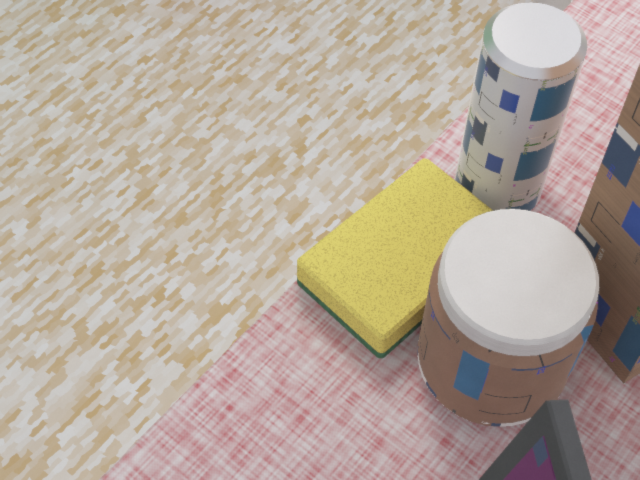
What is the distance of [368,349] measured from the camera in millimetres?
585

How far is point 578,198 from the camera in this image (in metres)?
0.643

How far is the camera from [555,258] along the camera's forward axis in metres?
0.508

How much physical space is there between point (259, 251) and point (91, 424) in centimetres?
37.7

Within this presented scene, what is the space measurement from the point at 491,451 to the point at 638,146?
0.601 ft

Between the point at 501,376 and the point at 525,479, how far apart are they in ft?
0.484

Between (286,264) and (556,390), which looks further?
(286,264)

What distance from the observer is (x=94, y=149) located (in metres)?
1.793

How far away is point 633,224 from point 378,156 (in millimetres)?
1300

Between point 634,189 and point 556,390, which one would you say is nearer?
point 634,189

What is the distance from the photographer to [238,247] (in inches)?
66.50

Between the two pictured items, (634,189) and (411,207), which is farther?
(411,207)

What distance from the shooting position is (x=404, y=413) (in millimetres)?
566

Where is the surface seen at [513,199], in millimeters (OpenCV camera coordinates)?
(112, -23, 611)

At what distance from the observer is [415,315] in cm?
57.4

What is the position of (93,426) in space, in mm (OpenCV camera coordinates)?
(-327, 269, 1521)

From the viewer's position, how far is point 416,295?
57.6 centimetres

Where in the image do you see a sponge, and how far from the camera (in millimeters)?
[387, 256], 589 millimeters
